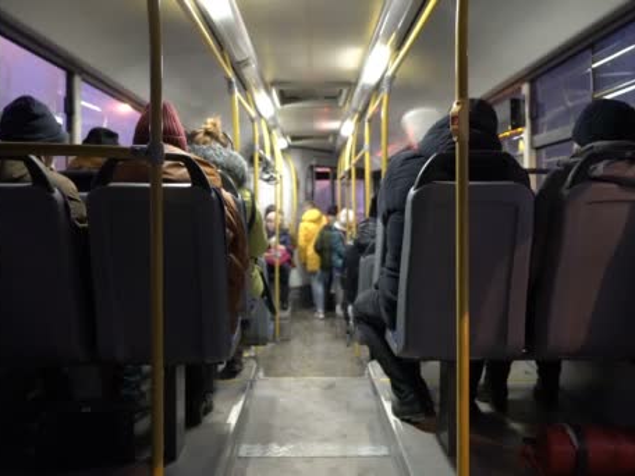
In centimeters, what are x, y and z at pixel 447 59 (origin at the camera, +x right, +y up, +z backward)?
(108, 149, -379)

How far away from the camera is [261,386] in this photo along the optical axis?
3.22 metres

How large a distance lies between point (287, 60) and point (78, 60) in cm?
182

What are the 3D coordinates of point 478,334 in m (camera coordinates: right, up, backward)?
(0.62, -0.37, -1.75)

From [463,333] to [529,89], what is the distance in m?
2.64

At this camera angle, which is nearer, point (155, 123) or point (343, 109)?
point (155, 123)

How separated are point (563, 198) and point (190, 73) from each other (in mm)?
3517

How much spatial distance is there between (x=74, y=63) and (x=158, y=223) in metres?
2.39

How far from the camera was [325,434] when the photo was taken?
2463mm

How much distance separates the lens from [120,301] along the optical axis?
1.67 metres

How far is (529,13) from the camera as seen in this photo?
106 inches

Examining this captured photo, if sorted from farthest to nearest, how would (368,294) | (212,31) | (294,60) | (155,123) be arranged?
(294,60), (212,31), (368,294), (155,123)

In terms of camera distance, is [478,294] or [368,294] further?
[368,294]

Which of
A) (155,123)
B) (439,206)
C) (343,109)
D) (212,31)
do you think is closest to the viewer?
(155,123)

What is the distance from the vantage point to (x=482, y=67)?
3.53 meters

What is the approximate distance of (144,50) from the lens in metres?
3.44

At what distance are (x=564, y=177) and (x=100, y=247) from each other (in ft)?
5.80

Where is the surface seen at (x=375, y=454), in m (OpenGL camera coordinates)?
(0.28, -1.05, -2.22)

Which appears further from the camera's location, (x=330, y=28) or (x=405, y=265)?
(x=330, y=28)

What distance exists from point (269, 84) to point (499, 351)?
4.02 meters

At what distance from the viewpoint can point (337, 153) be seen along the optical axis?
29.2 feet

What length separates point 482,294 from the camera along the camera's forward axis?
1.72 meters

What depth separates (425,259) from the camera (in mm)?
1697
